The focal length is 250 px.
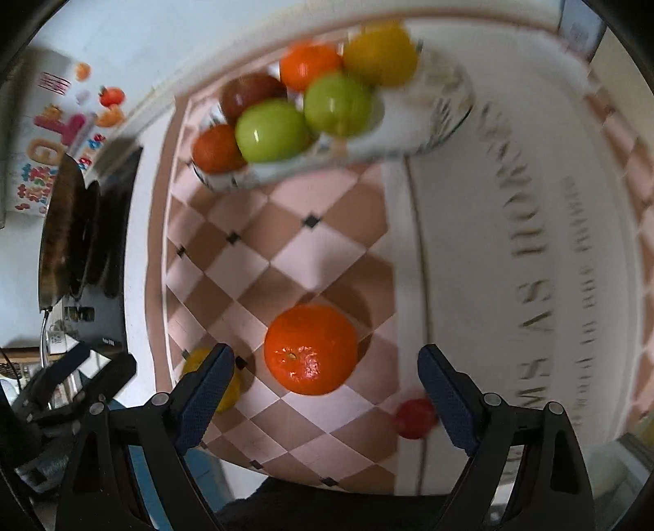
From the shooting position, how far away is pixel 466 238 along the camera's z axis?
0.160 m

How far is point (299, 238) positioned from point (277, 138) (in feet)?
0.272

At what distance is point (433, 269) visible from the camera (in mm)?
168

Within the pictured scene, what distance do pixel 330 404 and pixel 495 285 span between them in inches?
6.18

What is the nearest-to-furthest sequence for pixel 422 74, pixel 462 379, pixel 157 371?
pixel 462 379 < pixel 422 74 < pixel 157 371

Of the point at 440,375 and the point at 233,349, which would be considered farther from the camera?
the point at 233,349

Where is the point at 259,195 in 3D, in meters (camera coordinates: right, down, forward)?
(-0.062, -0.078, 0.224)

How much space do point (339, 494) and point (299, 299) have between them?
0.200 meters

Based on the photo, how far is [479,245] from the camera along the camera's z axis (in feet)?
0.514

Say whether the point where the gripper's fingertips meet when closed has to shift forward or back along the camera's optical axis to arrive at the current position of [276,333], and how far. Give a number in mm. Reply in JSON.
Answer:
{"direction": "forward", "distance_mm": 28}

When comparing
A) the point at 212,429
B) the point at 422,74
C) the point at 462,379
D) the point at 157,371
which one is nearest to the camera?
the point at 462,379

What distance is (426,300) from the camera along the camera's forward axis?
169 millimetres

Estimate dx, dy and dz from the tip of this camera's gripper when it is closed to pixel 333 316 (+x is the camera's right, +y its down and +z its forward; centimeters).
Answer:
(0.4, -1.1, 3.0)

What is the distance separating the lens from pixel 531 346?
136mm

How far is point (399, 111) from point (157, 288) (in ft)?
1.092

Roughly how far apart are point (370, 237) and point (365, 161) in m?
0.066

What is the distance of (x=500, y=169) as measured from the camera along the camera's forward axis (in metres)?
0.151

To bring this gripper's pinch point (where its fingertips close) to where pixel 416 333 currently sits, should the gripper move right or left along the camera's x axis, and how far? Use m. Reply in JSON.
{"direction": "right", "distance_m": 0.065}

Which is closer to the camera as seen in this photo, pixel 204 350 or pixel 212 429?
pixel 204 350

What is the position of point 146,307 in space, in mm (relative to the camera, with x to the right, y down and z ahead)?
(-247, 41, 285)

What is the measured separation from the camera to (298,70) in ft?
0.530

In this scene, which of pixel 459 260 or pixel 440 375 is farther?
pixel 459 260

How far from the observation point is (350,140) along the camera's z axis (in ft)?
0.612

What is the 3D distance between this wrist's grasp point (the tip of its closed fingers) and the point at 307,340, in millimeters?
22

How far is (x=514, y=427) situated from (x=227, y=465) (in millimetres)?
1495

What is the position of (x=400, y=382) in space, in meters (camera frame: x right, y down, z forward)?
(0.056, 0.078, 0.170)

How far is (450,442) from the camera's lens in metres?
0.151
